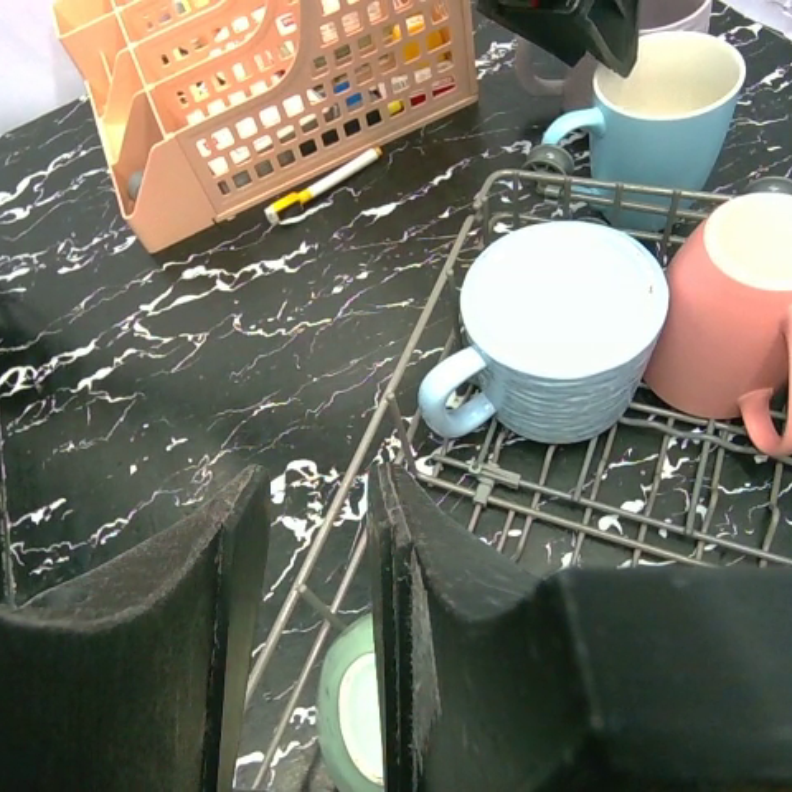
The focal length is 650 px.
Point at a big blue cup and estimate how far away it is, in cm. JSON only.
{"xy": [655, 122], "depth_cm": 36.6}
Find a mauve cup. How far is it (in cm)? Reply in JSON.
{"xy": [542, 73], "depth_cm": 56.3}
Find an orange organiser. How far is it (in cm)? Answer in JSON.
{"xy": [256, 132], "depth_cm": 51.8}
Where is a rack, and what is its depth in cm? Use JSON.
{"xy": [710, 504], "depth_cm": 34.6}
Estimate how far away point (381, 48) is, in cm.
50.2
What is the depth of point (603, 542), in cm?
35.3
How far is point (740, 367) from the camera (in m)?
0.32
